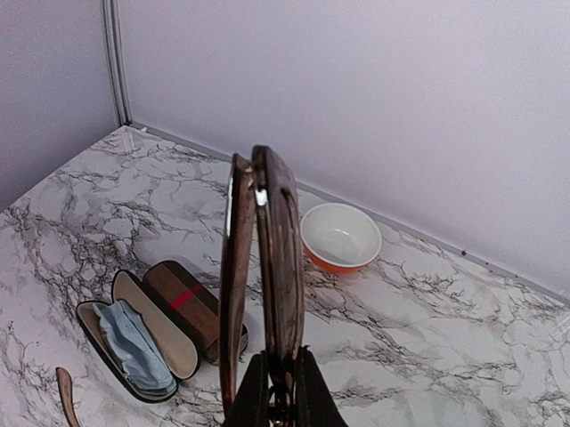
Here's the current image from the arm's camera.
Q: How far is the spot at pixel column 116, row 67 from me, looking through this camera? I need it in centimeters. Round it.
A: Approx. 63 cm.
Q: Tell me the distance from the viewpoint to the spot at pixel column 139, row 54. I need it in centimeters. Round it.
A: Approx. 59 cm.
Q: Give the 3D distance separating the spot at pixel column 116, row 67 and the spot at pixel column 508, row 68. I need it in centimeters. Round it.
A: Approx. 80 cm.
